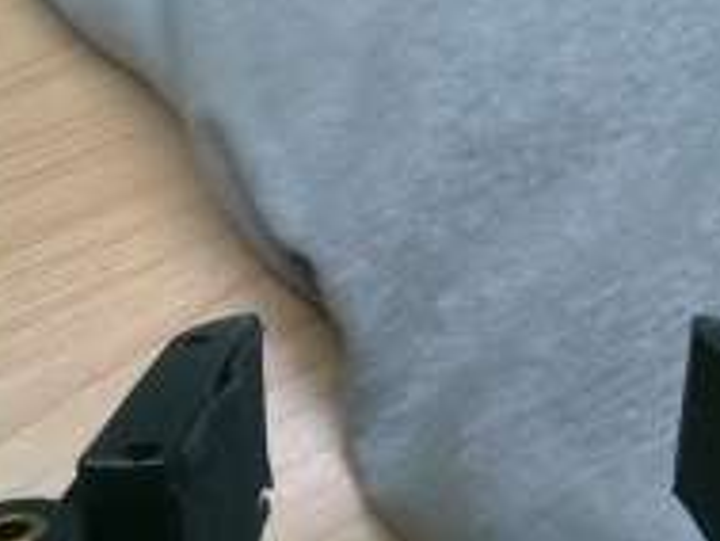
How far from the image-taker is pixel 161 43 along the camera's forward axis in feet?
0.59

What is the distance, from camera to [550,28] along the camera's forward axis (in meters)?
0.17

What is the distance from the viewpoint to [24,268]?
163mm

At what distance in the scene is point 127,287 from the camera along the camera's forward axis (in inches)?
6.38

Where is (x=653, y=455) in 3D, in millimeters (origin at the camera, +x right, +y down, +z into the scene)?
(46, 29, 127)

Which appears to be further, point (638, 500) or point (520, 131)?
point (520, 131)

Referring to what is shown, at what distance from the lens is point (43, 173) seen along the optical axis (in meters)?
0.18

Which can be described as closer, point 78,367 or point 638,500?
point 638,500

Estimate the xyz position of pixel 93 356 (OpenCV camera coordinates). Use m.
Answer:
(-0.048, 0.016, 0.152)

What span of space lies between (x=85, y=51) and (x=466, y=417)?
0.433ft

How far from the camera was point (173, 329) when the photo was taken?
0.16 meters

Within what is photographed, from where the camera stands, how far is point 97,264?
0.540 feet

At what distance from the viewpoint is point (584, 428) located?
133 millimetres

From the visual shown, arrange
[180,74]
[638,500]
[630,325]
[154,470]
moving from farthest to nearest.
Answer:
1. [180,74]
2. [630,325]
3. [638,500]
4. [154,470]

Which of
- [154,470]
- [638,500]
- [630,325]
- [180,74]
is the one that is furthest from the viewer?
[180,74]

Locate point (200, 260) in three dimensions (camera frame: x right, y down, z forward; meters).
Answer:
(-0.032, -0.002, 0.168)

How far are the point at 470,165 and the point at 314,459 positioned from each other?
0.06 meters

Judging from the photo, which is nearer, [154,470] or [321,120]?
[154,470]

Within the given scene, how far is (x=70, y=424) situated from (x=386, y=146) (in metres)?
0.07

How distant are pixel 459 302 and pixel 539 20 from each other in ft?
0.20

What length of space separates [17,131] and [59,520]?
136mm

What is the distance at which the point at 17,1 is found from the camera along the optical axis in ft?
0.69

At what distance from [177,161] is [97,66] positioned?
3.7 centimetres
